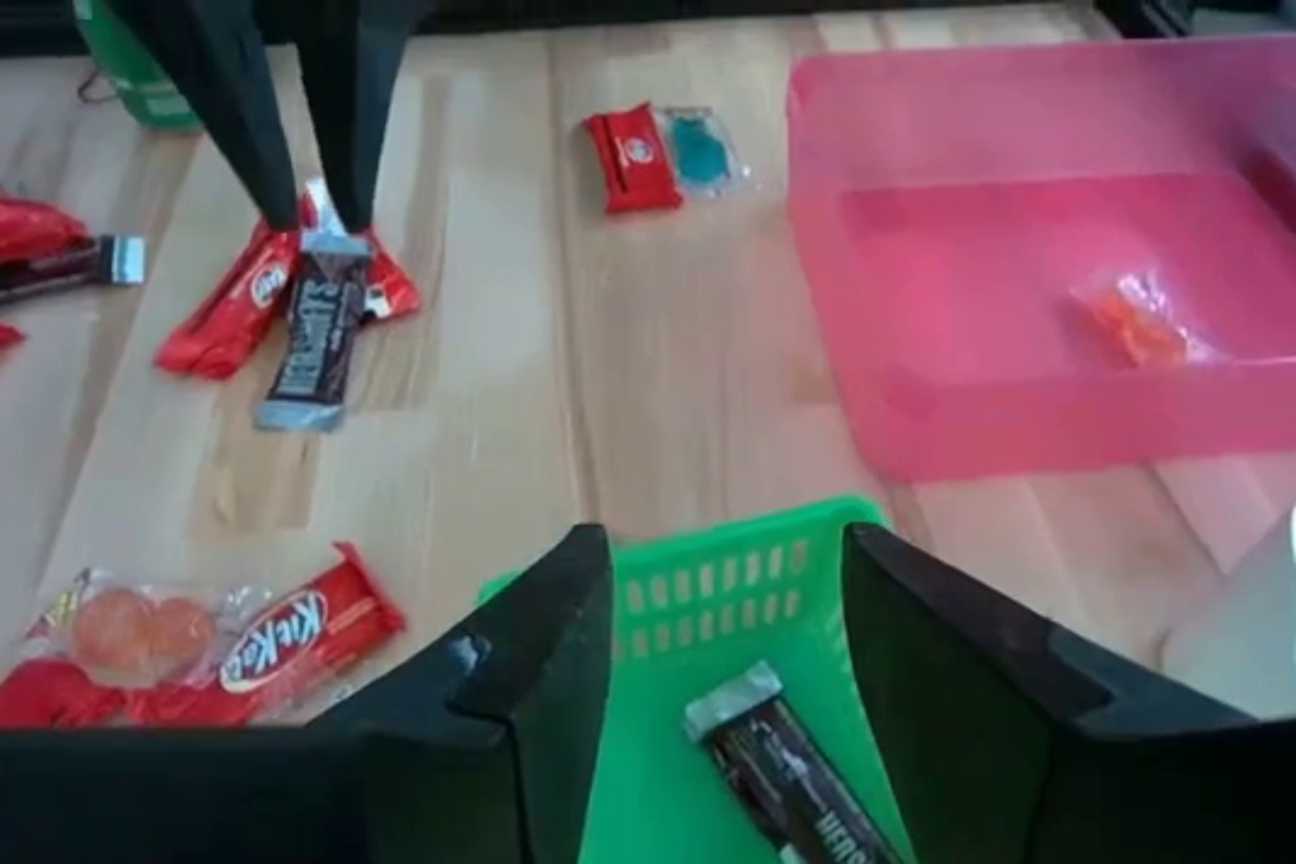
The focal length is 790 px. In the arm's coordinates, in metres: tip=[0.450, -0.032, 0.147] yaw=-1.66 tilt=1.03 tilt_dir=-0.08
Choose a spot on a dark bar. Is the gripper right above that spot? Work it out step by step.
Dark bar: pixel (777, 758)
Spot straight below the gripper: (711, 820)
Error right in the image ≈ 0.020 m
Error up in the image ≈ 0.015 m
Image right, in the arm's axes = (cos(yaw), sin(yaw)) = (cos(-1.66), sin(-1.66)) = (-0.089, -0.996)
Image up, in the arm's axes = (-sin(yaw), cos(yaw)) = (0.996, -0.089)
Move = error right × image right + error up × image up = 0.020 × (-0.089, -0.996) + 0.015 × (0.996, -0.089) = (0.013, -0.021) m
Goal = tip + move = (0.450, -0.032) + (0.013, -0.021) = (0.463, -0.053) m
Length of the move = √(0.013² + (-0.021)²) = 0.025 m
Lined up (within 0.02 m)? 0.025 ≥ 0.02, so no
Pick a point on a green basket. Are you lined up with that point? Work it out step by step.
Green basket: pixel (680, 603)
Spot straight below the gripper: (711, 820)
Error right in the image ≈ -0.009 m
Error up in the image ≈ 0.051 m
Image right, in the arm's axes = (cos(yaw), sin(yaw)) = (cos(-1.66), sin(-1.66)) = (-0.089, -0.996)
Image up, in the arm's axes = (-sin(yaw), cos(yaw)) = (0.996, -0.089)
Move = error right × image right + error up × image up = -0.009 × (-0.089, -0.996) + 0.051 × (0.996, -0.089) = (0.052, 0.004) m
Goal = tip + move = (0.450, -0.032) + (0.052, 0.004) = (0.502, -0.028) m
Length of the move = √(0.052² + 0.004²) = 0.052 m
Lined up (within 0.02 m)? 0.052 ≥ 0.02, so no
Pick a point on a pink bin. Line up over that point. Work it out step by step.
Pink bin: pixel (1064, 270)
Spot straight below the gripper: (711, 820)
Error right in the image ≈ 0.167 m
Error up in the image ≈ 0.230 m
Image right, in the arm's axes = (cos(yaw), sin(yaw)) = (cos(-1.66), sin(-1.66)) = (-0.089, -0.996)
Image up, in the arm's axes = (-sin(yaw), cos(yaw)) = (0.996, -0.089)
Move = error right × image right + error up × image up = 0.167 × (-0.089, -0.996) + 0.230 × (0.996, -0.089) = (0.214, -0.187) m
Goal = tip + move = (0.450, -0.032) + (0.214, -0.187) = (0.664, -0.219) m
Length of the move = √(0.214² + (-0.187)²) = 0.284 m
Lined up before moving (within 0.02 m)? 0.284 ≥ 0.02, so no
